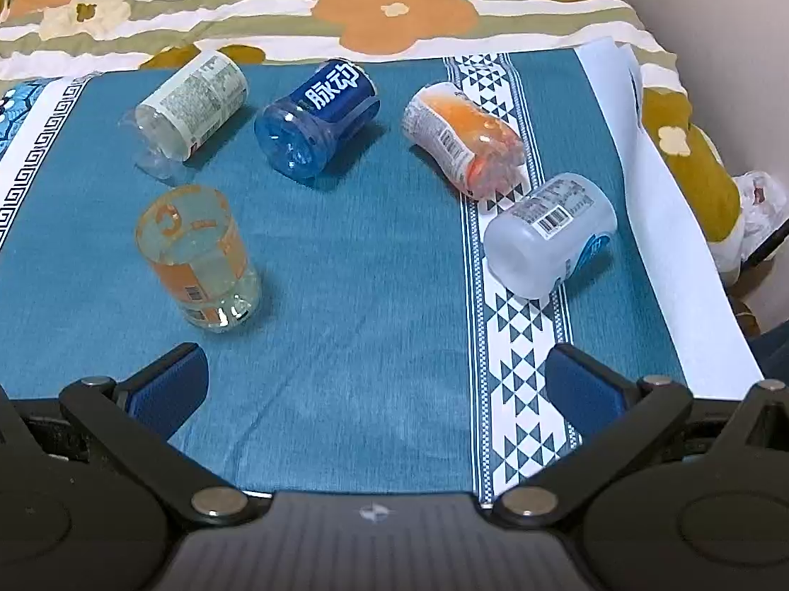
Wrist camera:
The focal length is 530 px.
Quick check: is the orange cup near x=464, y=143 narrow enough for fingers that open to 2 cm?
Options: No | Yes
No
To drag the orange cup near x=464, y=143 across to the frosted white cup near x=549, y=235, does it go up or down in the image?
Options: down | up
down
